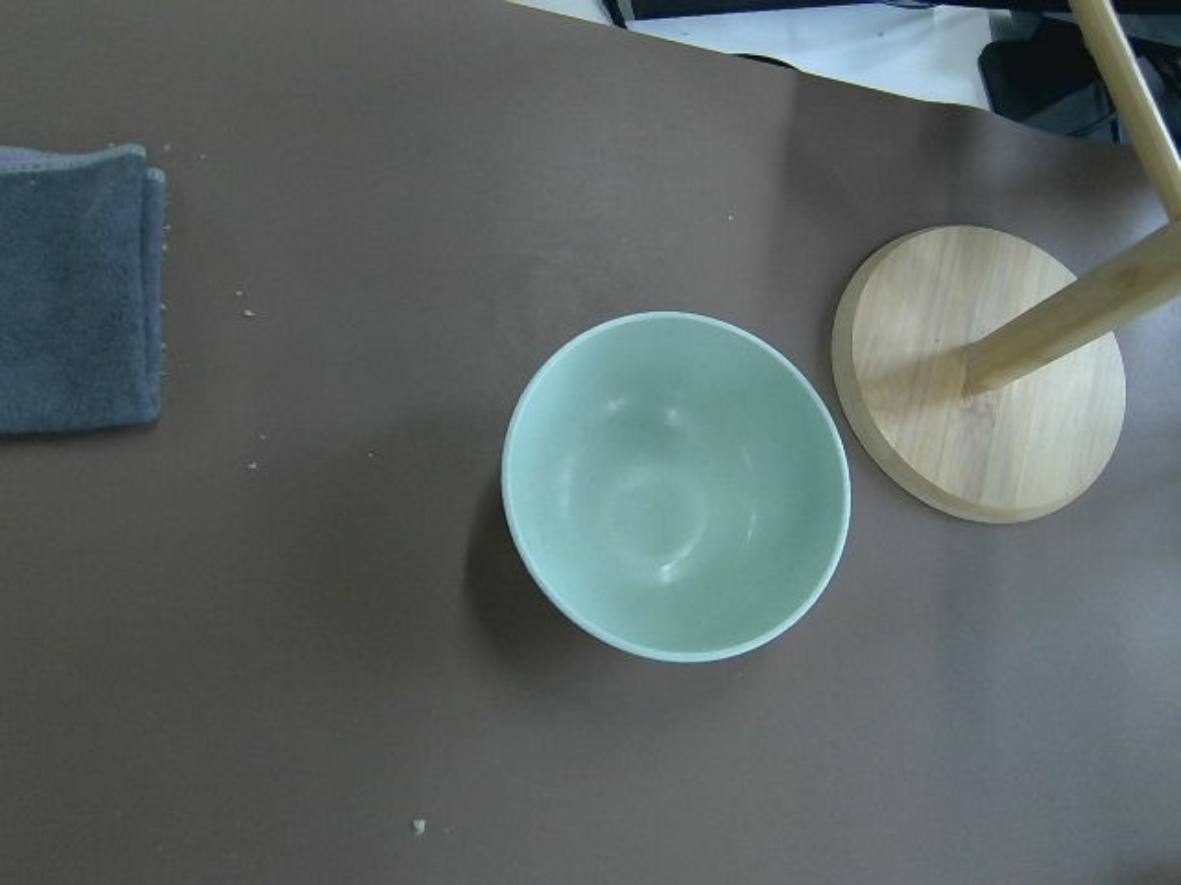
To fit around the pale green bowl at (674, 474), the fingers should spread 13.4 centimetres.
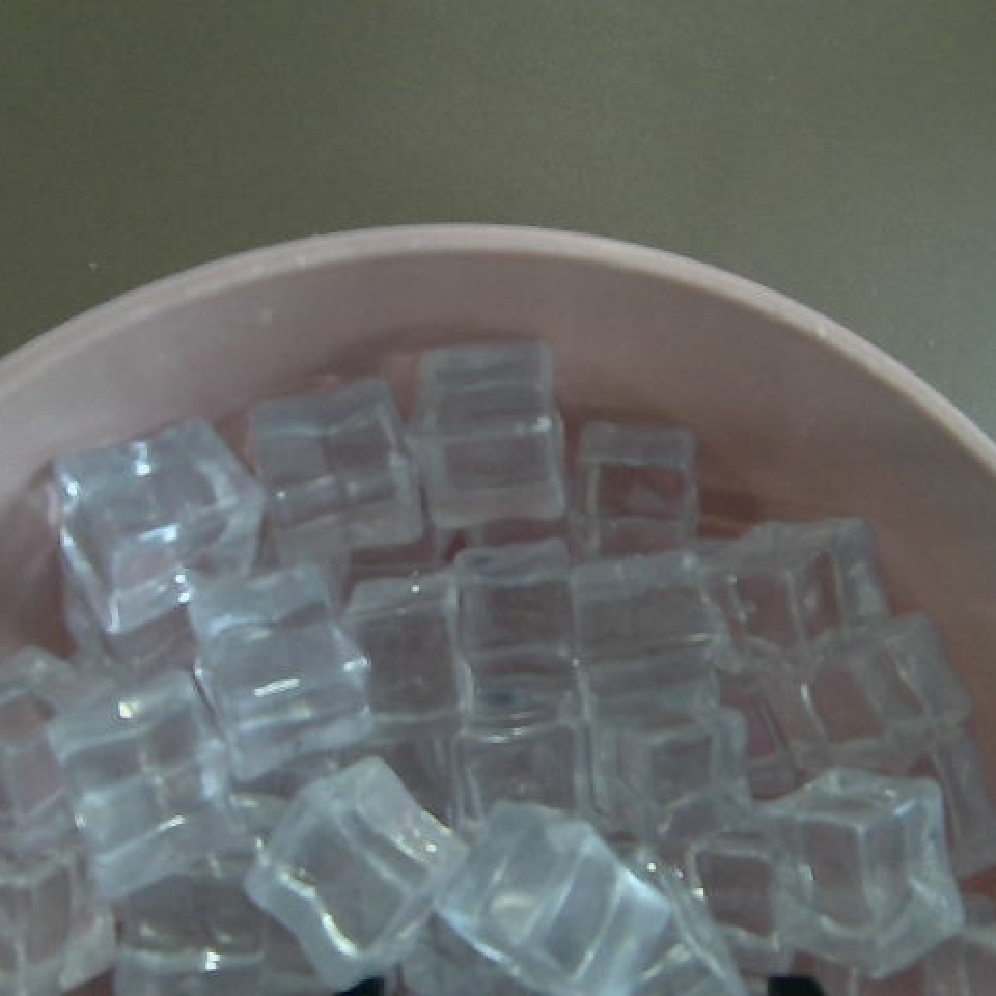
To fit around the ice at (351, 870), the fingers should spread 2.5 centimetres.
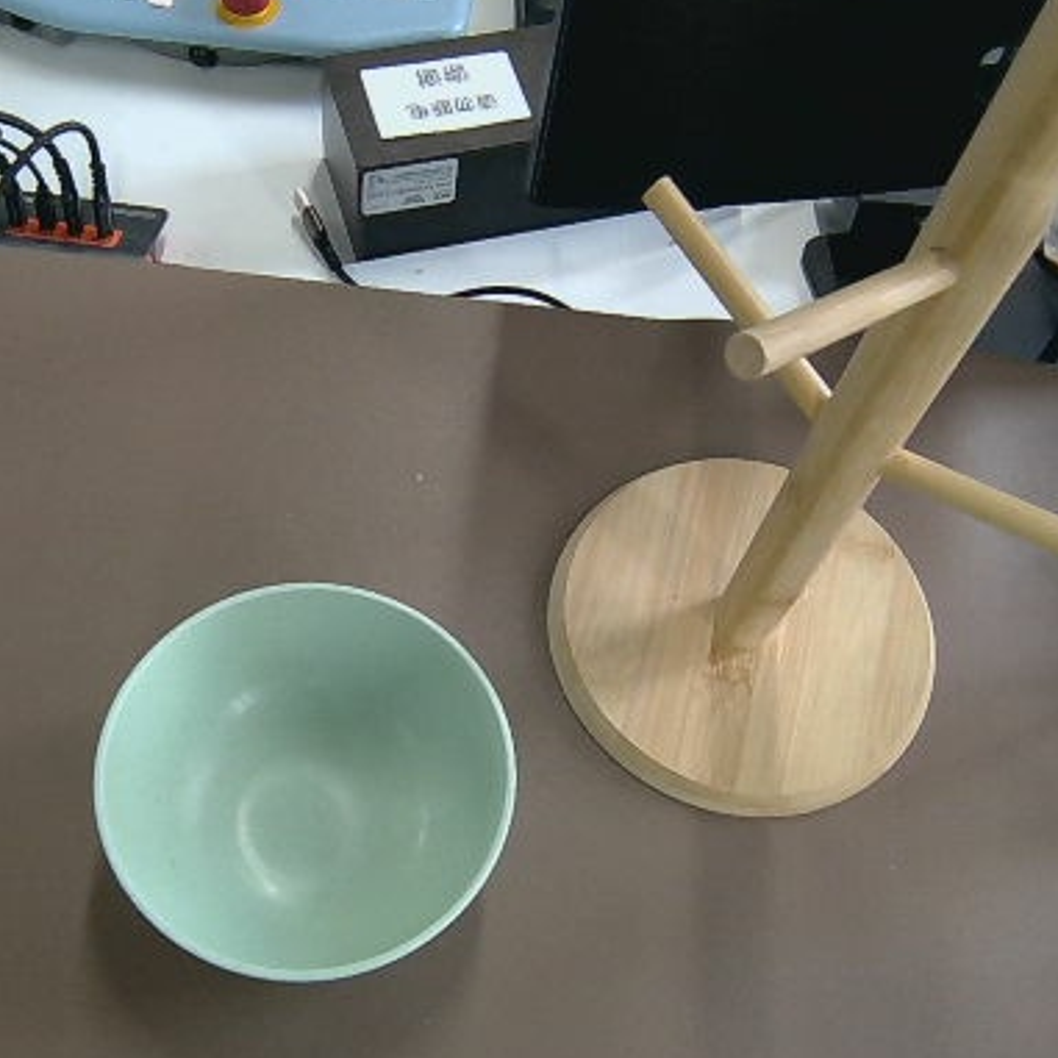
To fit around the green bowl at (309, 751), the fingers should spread 13.3 centimetres.
